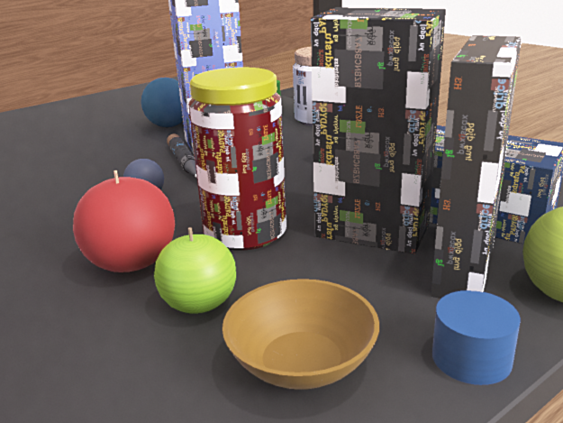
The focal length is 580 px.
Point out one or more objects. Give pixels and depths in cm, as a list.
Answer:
- cylinder (475, 336): 34.5 cm
- marker (182, 153): 69.9 cm
- jar (239, 156): 47.4 cm
- bowl (301, 332): 40.6 cm

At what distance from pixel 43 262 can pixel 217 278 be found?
19.4 cm

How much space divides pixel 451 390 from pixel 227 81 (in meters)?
0.283

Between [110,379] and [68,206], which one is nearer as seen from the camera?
[110,379]

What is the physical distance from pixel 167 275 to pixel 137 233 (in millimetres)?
62

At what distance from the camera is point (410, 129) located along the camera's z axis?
17.93 inches

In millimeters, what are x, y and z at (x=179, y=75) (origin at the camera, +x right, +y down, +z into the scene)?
(-129, -172, 739)

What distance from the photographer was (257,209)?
0.498 meters

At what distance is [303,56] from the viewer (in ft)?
2.587

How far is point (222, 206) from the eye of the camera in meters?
0.497

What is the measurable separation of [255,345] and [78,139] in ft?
1.780

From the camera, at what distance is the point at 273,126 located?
0.480 metres

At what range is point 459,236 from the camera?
41.3cm

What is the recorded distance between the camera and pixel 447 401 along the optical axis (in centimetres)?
34.7

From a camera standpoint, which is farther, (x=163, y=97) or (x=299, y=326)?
(x=163, y=97)

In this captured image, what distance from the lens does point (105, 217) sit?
451mm

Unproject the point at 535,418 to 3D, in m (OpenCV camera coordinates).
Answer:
(0.575, 0.469, 1.317)
